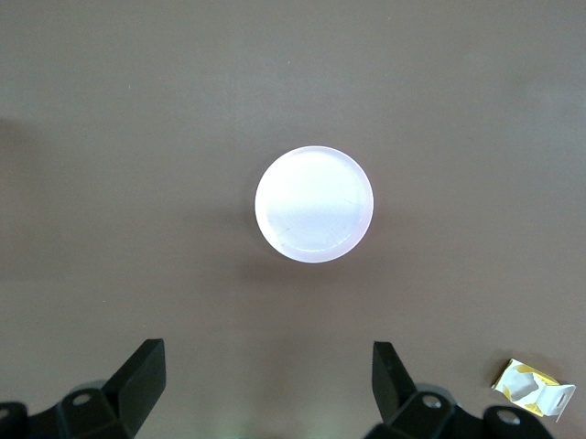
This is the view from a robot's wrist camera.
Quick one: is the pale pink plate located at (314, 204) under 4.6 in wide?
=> Nope.
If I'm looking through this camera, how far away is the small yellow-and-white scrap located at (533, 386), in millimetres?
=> ~629 mm.
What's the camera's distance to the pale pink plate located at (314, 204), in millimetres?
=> ~566 mm.
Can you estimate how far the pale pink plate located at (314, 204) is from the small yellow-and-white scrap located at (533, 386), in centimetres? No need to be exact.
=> ~51 cm.
